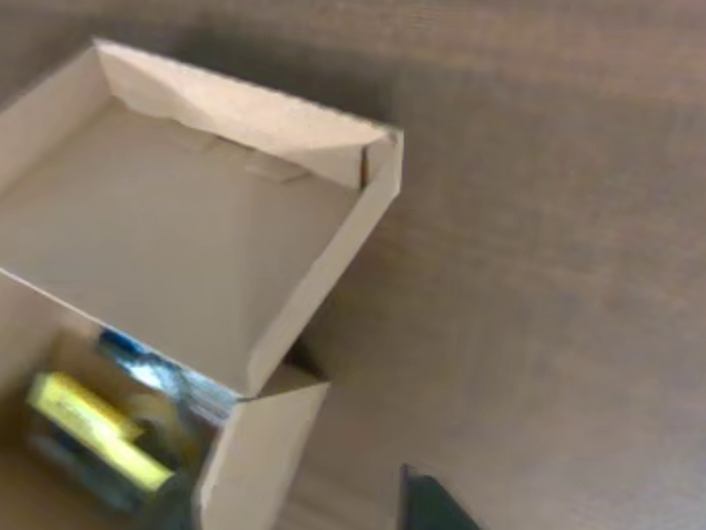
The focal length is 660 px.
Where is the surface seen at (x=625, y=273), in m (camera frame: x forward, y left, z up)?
(0.323, -0.129, -0.004)

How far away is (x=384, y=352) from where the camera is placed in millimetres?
354

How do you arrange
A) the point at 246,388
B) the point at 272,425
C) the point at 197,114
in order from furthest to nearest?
the point at 197,114
the point at 272,425
the point at 246,388

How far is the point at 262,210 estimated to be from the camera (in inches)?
13.49

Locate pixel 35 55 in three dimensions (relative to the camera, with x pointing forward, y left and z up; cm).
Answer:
(44.2, 22.2, 14.6)

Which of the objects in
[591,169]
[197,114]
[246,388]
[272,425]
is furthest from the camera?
[197,114]

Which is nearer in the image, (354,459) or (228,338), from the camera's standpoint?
(228,338)

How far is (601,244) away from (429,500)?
0.888 ft

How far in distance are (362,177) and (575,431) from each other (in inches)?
6.49

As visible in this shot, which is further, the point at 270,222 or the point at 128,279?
the point at 270,222

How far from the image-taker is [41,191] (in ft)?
1.142

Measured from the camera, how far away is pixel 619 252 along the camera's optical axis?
0.324 meters

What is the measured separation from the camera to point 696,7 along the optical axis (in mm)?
323

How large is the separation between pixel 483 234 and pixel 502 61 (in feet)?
0.297

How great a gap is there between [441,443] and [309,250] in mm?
120

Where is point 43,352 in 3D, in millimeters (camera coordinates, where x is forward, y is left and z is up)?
(420, 204, -58)

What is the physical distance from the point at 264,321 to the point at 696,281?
199 mm

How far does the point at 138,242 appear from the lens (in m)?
0.323

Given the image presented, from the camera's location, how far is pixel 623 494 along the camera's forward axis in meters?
0.316

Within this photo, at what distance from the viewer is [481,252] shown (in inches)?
13.52

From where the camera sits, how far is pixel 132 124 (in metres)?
0.389

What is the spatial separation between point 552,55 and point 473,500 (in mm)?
228
